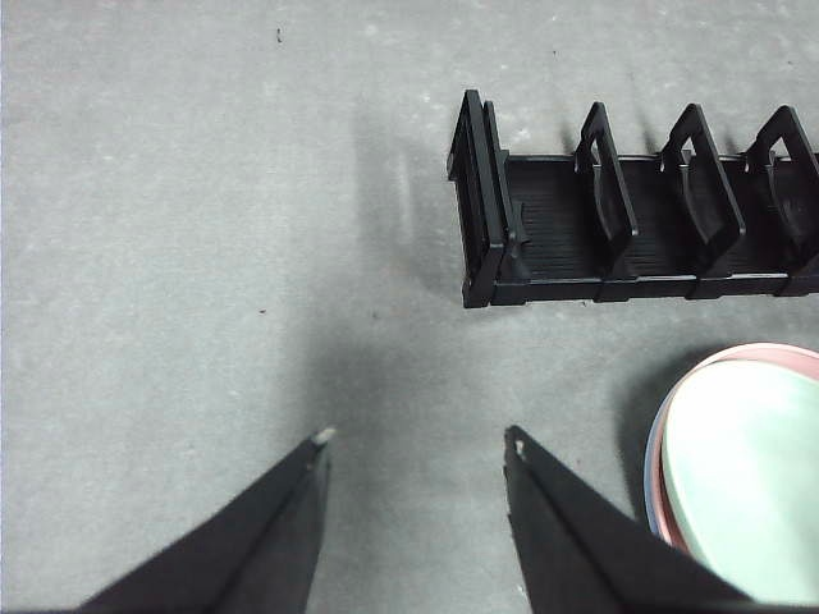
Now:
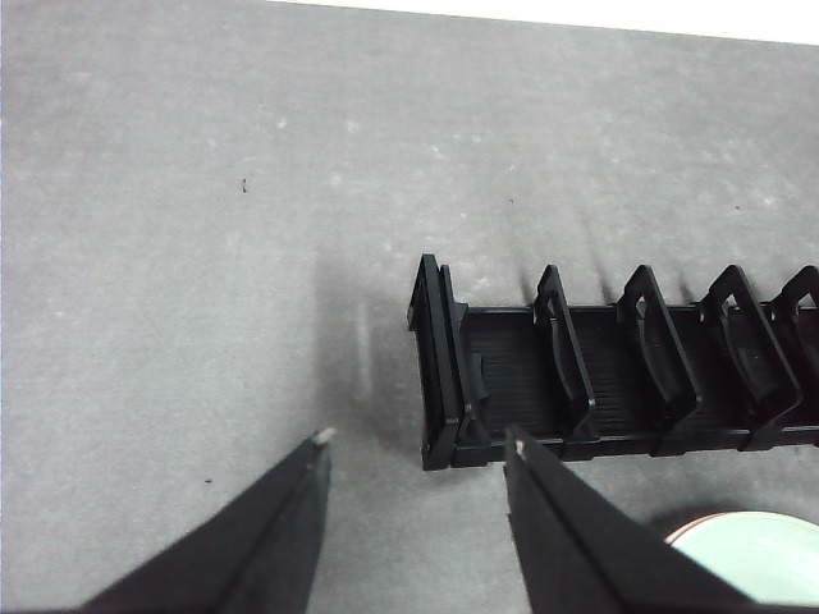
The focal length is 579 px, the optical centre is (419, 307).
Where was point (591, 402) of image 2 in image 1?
[635, 233]
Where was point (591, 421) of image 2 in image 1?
[630, 263]
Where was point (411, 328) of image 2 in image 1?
[451, 177]
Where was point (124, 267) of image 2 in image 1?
[166, 115]
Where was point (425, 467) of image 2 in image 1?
[466, 304]
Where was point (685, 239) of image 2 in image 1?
[733, 93]
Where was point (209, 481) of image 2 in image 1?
[262, 311]
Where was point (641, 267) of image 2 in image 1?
[690, 106]
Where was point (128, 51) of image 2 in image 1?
out of view
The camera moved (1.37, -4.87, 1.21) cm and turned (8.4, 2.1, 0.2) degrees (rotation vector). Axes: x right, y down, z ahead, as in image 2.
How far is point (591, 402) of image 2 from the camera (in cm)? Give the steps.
In image 1: (635, 233)
Lens distortion: small
With the camera's turn undone = (635, 233) rotated by (-8.4, -2.1, -0.2) degrees = (609, 318)
Disparity in y = 318 − 402 = -84 px
Pixels from centre = 318 − 307 = 11 px
Depth = (focal length × move down − pixels from centre × move ahead) / disparity = (579 × (-4.87) − 11 × 1.21) / (-84) = (-2819.73 − 13.31) / (-84) = -2833.04 / (-84) = 33.7 cm
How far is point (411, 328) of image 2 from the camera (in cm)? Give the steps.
In image 1: (451, 177)
Lens distortion: small
With the camera's turn undone = (451, 177) rotated by (-8.4, -2.1, -0.2) degrees = (429, 264)
Disparity in y = 264 − 328 = -64 px
Pixels from centre = 264 − 307 = -43 px
Depth = (focal length × move down − pixels from centre × move ahead) / disparity = (579 × (-4.87) − (-43) × 1.21) / (-64) = (-2819.73 − (-52.03)) / (-64) = -2767.7 / (-64) = 43.2 cm
